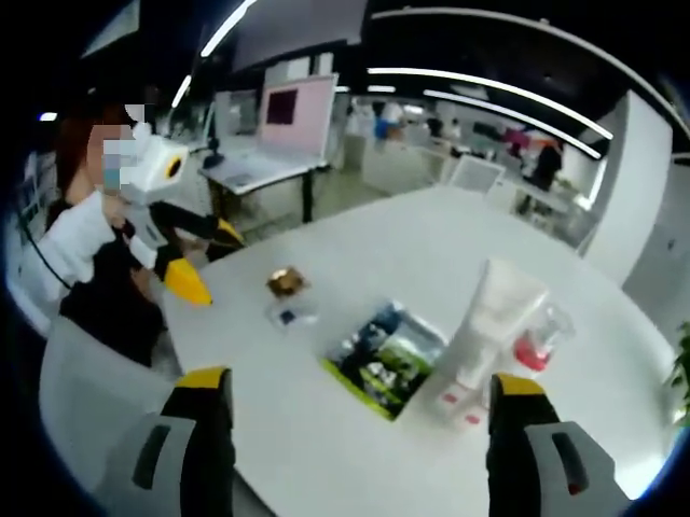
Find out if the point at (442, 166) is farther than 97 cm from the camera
yes
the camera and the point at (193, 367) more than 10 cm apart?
yes
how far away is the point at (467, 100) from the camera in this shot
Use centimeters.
roughly 297.4 cm
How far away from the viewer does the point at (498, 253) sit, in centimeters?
roughly 54.8 cm
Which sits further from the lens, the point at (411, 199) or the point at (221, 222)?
the point at (411, 199)
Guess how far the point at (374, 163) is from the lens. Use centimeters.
roughly 262.1 cm
